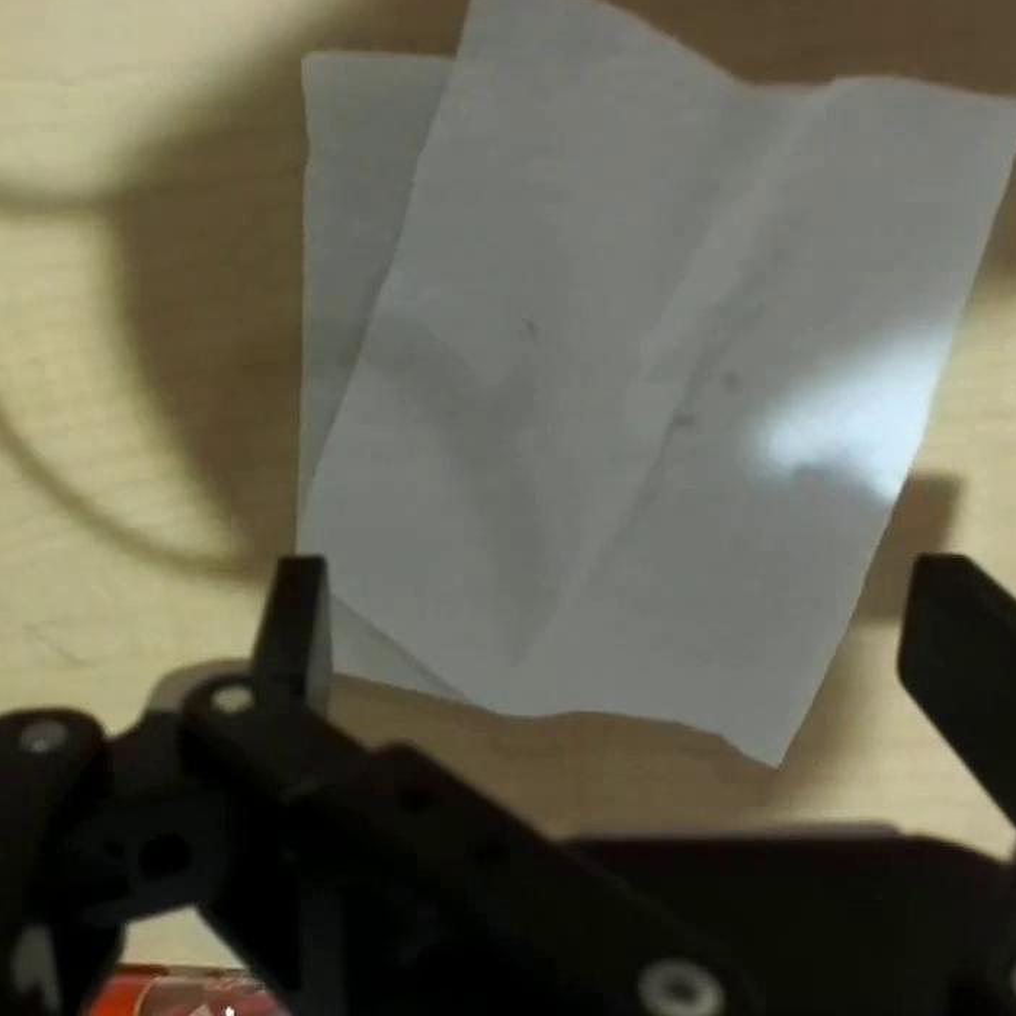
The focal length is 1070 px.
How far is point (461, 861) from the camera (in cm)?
8.4
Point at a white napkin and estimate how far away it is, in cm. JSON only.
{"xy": [672, 269], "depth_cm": 22.8}
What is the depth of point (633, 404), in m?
0.24
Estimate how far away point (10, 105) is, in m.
0.24
